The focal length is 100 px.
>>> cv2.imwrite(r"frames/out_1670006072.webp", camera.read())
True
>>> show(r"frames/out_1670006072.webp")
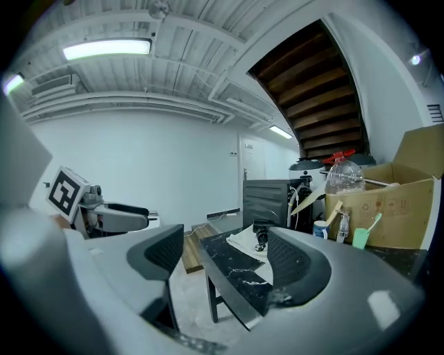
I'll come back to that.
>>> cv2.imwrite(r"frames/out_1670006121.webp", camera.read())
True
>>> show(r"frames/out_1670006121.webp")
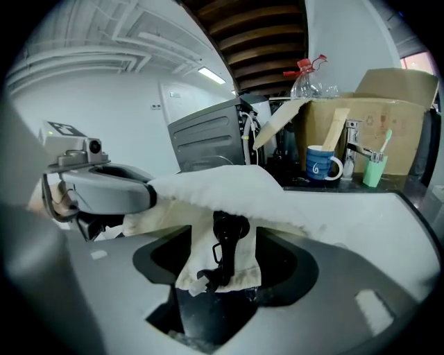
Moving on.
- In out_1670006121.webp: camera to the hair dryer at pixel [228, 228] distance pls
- About 10.6 cm.
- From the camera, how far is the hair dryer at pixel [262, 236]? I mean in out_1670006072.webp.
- 40.8 cm, roughly.
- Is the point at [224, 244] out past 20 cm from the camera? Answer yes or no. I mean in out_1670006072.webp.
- yes
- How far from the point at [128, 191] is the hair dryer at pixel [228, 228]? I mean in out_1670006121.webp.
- Approximately 9.9 cm.
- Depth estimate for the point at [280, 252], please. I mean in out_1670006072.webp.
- 6.6 cm, roughly.
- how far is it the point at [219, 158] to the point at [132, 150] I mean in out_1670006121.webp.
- Around 163.6 cm.
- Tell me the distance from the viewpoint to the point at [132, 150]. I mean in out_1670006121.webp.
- Estimated at 132.7 cm.
